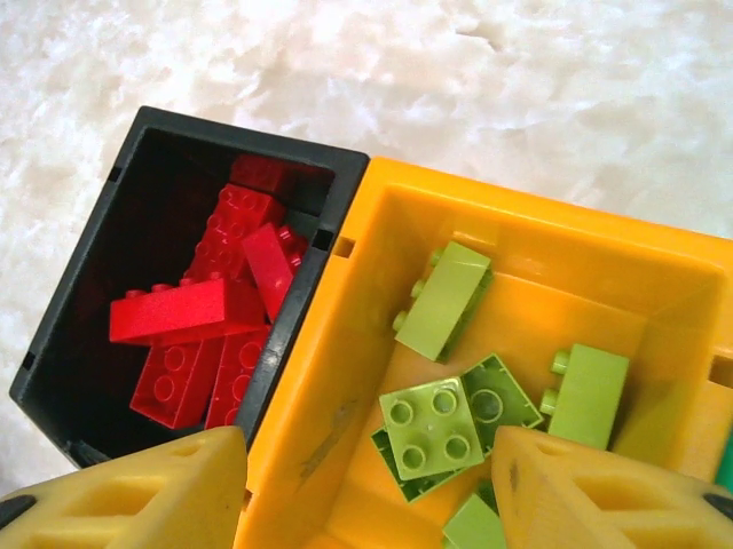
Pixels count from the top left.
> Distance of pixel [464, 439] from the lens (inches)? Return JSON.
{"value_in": 6.3}
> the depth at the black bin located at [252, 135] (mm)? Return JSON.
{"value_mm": 180}
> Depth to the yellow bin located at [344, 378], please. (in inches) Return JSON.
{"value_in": 6.8}
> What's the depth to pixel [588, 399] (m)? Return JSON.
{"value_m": 0.159}
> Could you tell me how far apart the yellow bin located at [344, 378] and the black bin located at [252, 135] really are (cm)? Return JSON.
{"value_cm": 10.3}
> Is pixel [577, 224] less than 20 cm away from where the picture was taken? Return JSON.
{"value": true}
